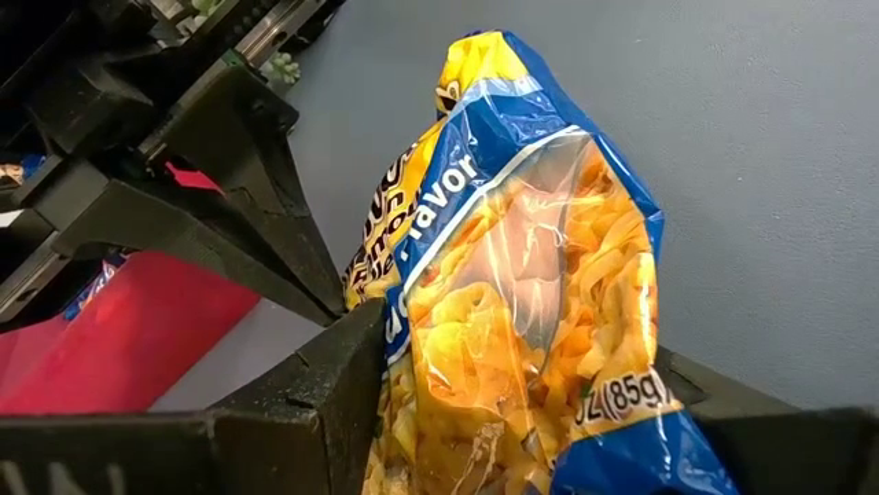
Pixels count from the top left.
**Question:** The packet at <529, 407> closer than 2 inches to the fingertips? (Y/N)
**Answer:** Y

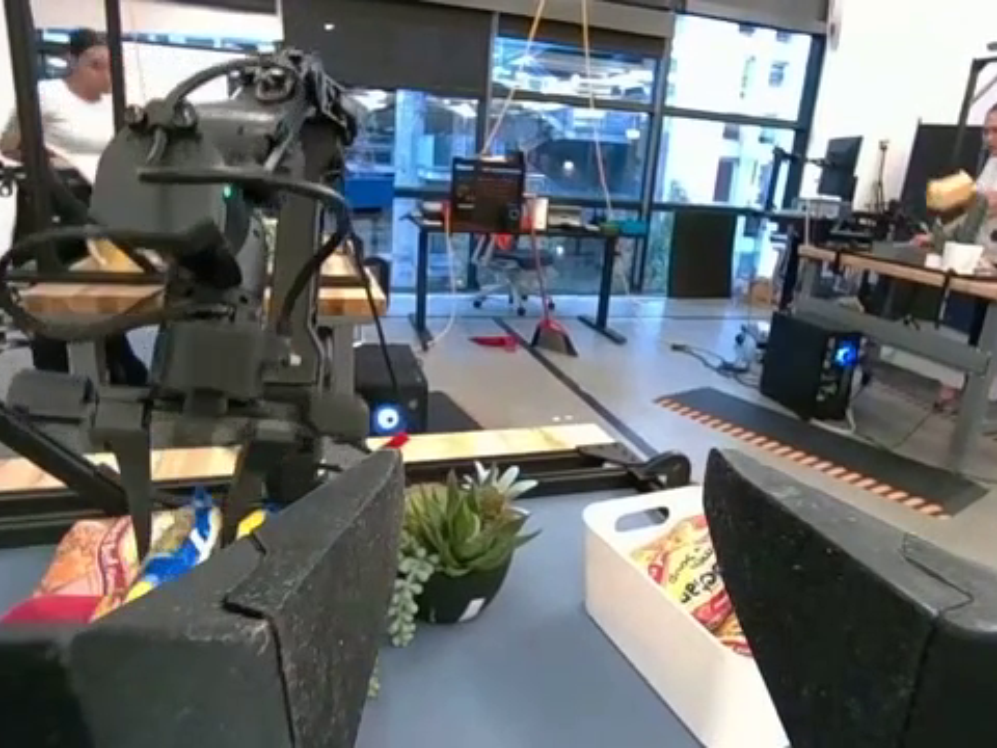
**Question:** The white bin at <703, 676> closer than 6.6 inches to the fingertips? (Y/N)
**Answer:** N

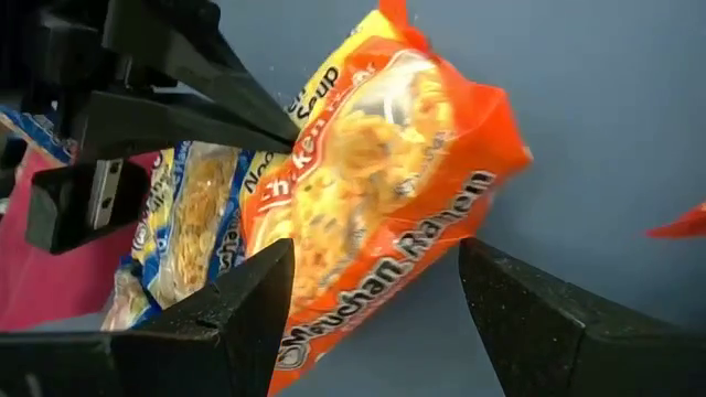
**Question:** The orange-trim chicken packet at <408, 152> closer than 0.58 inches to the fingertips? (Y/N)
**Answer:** N

